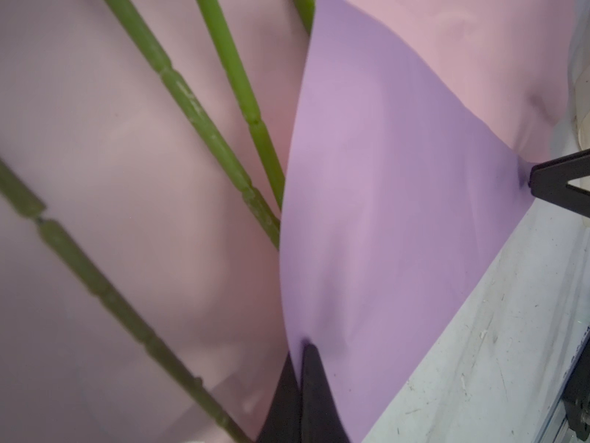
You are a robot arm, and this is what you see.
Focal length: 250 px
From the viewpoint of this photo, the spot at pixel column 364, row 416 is 125 millimetres away.
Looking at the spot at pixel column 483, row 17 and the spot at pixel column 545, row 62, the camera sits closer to the spot at pixel column 483, row 17.
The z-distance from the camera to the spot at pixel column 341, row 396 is 115 millimetres.
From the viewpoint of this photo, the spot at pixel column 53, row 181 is 67 millimetres away.
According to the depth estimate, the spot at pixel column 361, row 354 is 118 millimetres from the camera.
